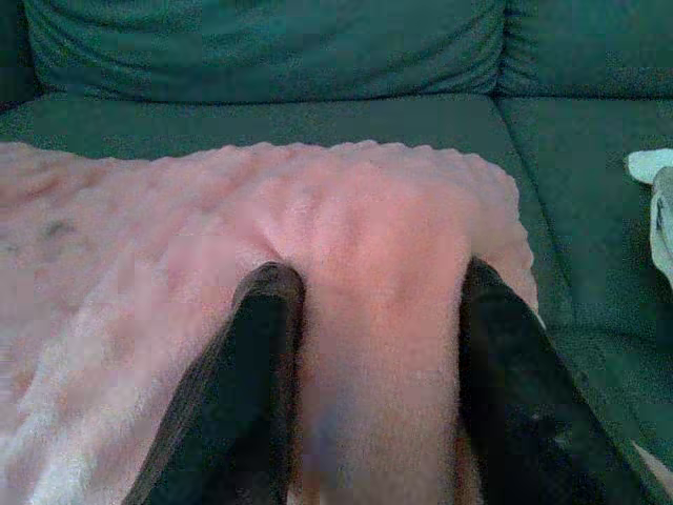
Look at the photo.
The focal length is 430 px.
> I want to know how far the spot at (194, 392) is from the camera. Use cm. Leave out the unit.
6.2
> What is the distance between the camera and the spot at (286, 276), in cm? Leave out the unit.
8.5
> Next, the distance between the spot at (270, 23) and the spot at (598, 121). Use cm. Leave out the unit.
31.5
